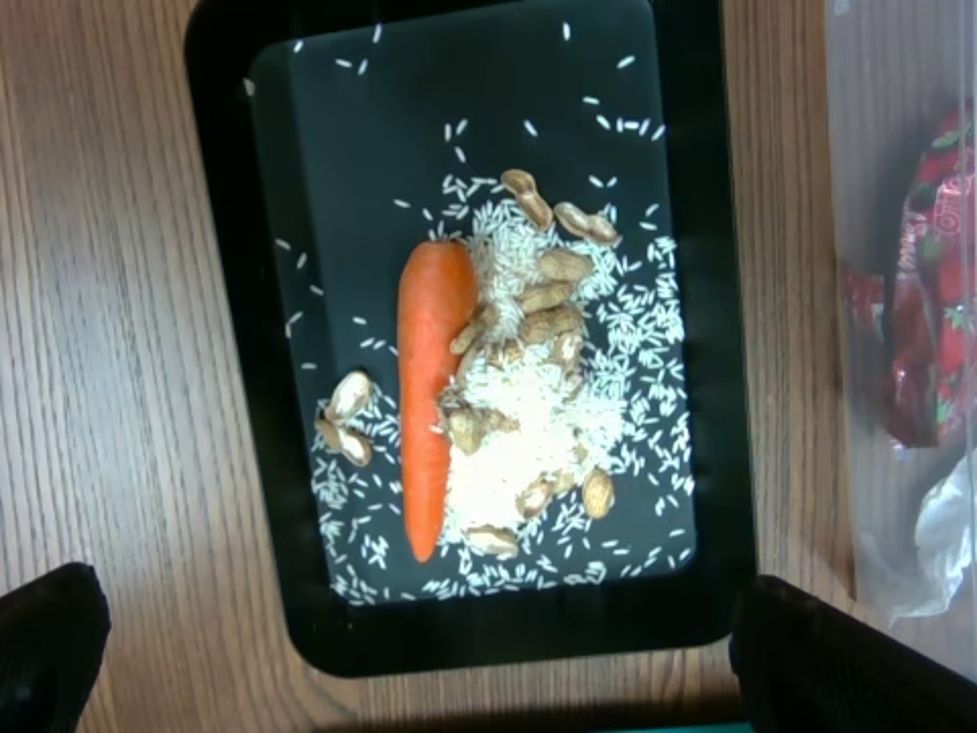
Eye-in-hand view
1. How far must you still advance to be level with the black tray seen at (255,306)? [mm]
191 mm
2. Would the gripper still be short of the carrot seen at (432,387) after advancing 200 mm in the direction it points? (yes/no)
no
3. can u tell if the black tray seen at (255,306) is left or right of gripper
left
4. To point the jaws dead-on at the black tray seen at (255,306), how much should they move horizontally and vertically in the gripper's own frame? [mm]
70 mm left; 27 mm down
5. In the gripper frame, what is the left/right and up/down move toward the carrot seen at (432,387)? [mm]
5 mm right; 50 mm down
